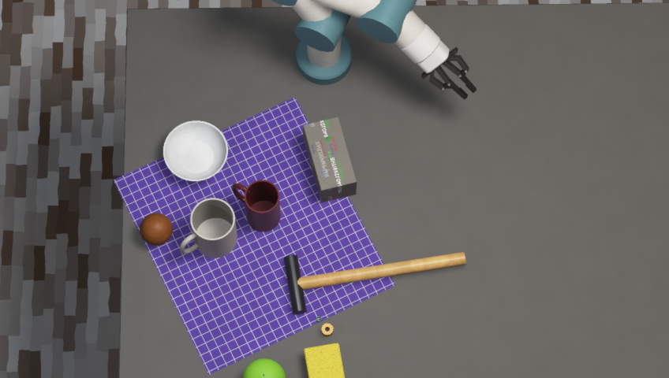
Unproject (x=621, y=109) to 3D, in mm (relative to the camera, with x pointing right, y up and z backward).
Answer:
(562, 157, -3577)

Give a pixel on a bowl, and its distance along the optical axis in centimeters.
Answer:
(195, 150), 353.3 centimeters

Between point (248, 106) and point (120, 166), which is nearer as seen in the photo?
point (248, 106)

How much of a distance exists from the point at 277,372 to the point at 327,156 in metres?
0.428

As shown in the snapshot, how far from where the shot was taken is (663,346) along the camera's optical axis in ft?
11.209

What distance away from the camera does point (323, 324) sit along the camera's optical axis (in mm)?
3409

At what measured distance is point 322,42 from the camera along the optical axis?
340.7cm

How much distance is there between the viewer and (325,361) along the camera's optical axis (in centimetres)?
336.3

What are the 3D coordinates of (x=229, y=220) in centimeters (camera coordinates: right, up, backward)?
(-20.0, -5.9, -346.7)

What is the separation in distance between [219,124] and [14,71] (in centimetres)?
114.3

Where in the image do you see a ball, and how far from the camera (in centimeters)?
(156, 229), 341.8 centimeters

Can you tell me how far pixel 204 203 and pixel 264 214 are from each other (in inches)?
4.50

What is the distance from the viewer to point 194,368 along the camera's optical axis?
3.392 meters

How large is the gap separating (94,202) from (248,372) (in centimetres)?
121.0

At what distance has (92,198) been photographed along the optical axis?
174.12 inches

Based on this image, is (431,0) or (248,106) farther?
(431,0)

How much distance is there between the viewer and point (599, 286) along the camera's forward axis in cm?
345.4

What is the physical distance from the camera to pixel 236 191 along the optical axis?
3.454 metres
